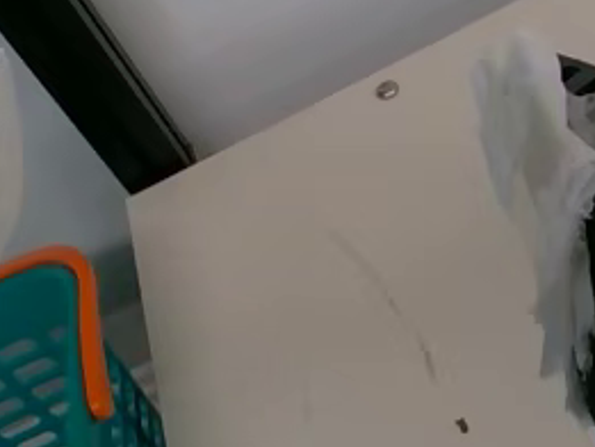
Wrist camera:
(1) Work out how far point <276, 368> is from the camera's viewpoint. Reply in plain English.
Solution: I'd estimate 43.2 centimeters.
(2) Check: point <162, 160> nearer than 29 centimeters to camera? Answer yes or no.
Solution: No.
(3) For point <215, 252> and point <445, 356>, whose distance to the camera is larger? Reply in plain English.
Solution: It would be point <215, 252>.
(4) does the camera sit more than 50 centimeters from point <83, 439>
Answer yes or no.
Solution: No.
